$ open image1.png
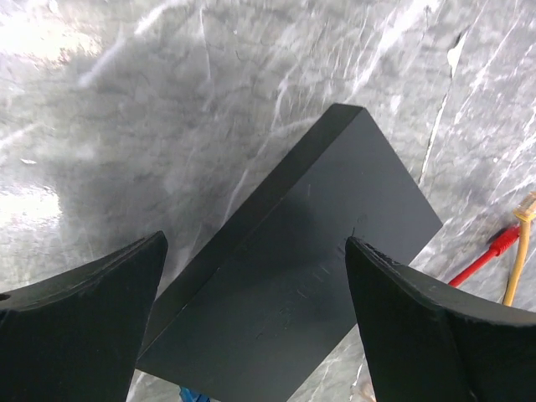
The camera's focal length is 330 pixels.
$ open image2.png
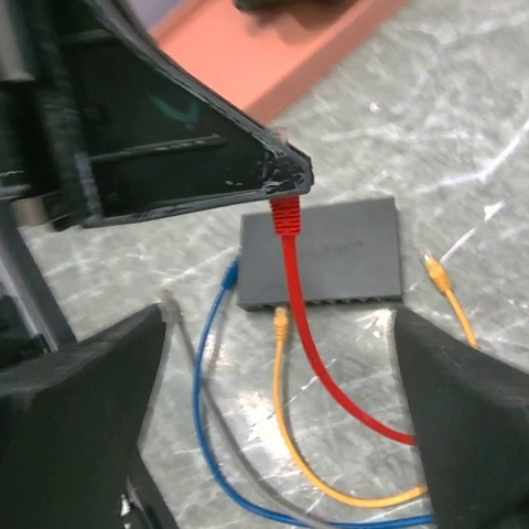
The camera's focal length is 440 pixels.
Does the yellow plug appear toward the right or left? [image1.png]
right
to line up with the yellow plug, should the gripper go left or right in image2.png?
right
